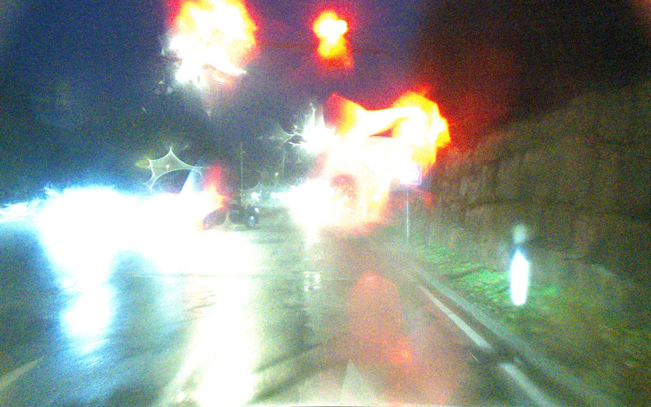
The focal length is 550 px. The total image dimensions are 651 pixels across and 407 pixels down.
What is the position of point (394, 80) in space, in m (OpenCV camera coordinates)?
(1.87, -3.38, 16.18)

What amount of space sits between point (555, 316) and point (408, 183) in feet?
33.9

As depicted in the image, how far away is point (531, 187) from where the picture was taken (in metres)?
8.47

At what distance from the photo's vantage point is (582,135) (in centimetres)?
674

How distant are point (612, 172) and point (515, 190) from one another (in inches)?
116

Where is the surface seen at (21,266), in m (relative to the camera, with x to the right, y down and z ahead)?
(-6.38, 1.30, 11.30)

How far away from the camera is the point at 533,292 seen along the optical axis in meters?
7.37

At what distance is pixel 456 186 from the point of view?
1306 centimetres

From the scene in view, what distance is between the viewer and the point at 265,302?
7.84m

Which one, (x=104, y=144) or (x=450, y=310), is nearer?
(x=450, y=310)

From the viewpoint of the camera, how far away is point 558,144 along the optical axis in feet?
25.0

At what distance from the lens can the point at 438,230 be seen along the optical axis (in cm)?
1418

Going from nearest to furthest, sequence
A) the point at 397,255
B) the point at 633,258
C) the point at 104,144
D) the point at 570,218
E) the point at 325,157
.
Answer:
the point at 633,258 → the point at 570,218 → the point at 397,255 → the point at 104,144 → the point at 325,157

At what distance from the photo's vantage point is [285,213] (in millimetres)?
77130

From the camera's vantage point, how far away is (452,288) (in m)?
8.57

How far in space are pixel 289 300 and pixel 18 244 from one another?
11.4 metres

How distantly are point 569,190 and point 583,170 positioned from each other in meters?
0.48

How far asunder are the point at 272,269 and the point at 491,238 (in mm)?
4430

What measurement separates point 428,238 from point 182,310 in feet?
32.9

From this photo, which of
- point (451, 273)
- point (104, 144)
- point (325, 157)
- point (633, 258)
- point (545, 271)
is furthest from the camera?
point (325, 157)

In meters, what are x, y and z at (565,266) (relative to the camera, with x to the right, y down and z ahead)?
(3.04, 0.81, 7.08)

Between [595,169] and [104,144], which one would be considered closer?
[595,169]

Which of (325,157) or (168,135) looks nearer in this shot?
(168,135)
